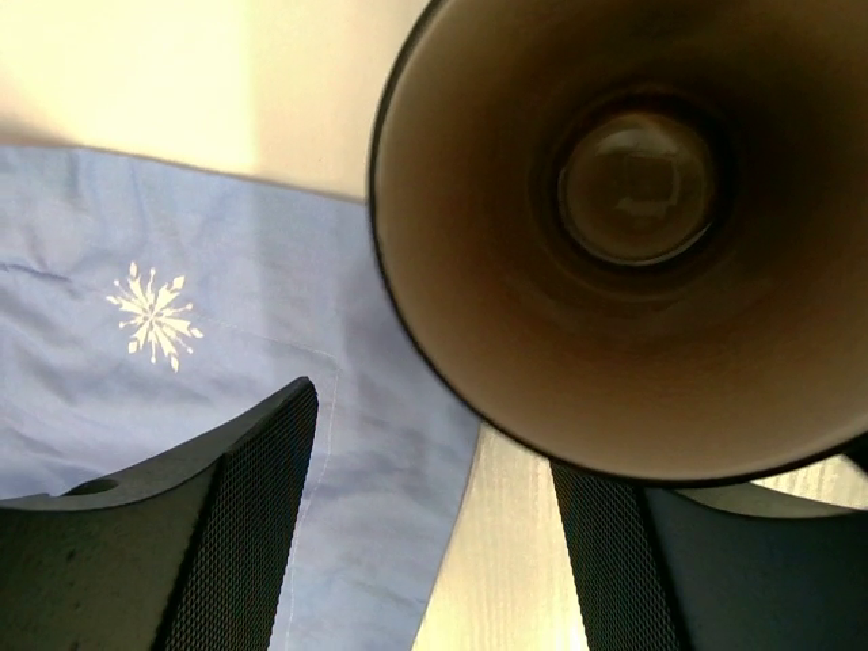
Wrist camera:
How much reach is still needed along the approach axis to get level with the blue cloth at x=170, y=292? I'd say 0.047 metres.
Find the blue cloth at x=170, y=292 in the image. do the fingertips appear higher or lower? In the image, the fingertips appear lower than the blue cloth at x=170, y=292.
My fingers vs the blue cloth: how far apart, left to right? My estimate is 0.092 metres to the left.
